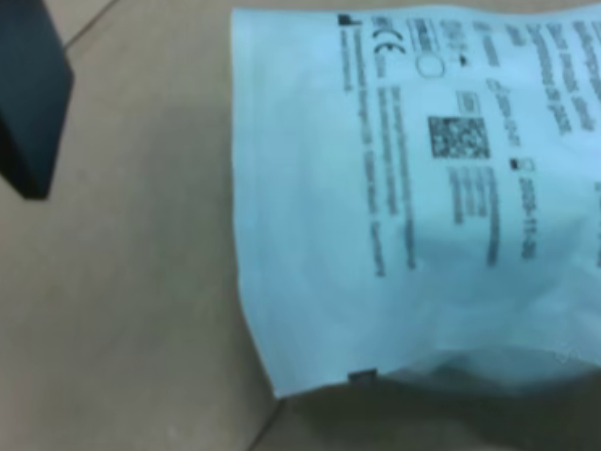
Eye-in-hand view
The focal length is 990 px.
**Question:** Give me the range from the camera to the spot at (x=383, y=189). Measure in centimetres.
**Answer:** 13.7

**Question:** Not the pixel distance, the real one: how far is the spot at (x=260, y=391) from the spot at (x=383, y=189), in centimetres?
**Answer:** 4.3

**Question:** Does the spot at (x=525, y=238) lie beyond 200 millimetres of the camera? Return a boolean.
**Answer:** False

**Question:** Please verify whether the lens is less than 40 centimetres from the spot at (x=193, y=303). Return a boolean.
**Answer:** True

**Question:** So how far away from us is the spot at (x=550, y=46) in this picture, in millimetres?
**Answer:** 157

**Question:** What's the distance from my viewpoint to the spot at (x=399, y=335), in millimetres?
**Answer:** 134

